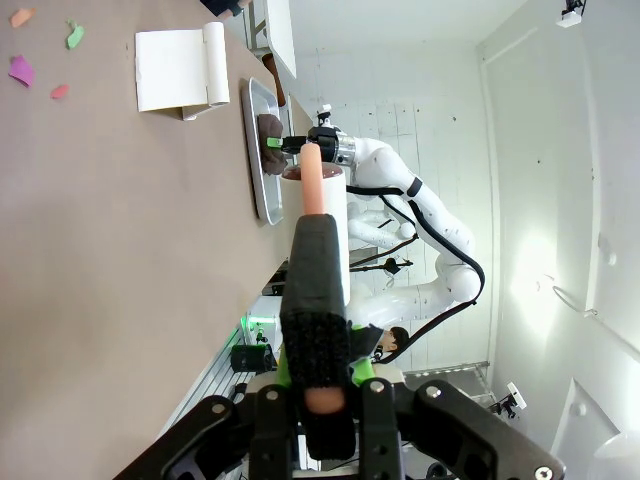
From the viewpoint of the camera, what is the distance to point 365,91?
4035 millimetres

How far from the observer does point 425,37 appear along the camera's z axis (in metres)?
3.597

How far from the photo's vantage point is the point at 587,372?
81.37 inches

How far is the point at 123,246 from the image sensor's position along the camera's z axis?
328mm

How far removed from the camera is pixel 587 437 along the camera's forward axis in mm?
1935

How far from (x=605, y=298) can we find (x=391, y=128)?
119.86 inches

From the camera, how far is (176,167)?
1.481ft

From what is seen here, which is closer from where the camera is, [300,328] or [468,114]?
[300,328]

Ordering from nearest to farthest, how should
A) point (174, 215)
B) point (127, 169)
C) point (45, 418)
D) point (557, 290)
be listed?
point (45, 418) < point (127, 169) < point (174, 215) < point (557, 290)

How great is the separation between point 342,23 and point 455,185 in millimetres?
2283

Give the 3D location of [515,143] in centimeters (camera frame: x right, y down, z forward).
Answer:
(195.2, -119.2, 326.0)

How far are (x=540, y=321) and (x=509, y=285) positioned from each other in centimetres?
83.9

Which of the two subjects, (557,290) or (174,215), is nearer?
(174,215)

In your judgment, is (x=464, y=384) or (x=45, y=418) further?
(x=464, y=384)

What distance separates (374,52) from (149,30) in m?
4.265

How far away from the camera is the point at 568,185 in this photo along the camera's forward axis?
234.4 centimetres

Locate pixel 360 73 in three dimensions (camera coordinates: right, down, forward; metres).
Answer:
(0.410, -2.253, 3.991)

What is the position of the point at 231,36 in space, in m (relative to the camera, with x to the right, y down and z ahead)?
(-0.213, -0.497, 0.683)

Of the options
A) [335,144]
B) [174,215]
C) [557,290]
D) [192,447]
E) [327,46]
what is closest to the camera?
[192,447]

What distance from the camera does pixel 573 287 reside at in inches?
92.60

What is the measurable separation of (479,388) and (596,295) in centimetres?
254.4

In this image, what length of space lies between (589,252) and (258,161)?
2436 mm

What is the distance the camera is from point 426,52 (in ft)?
12.529
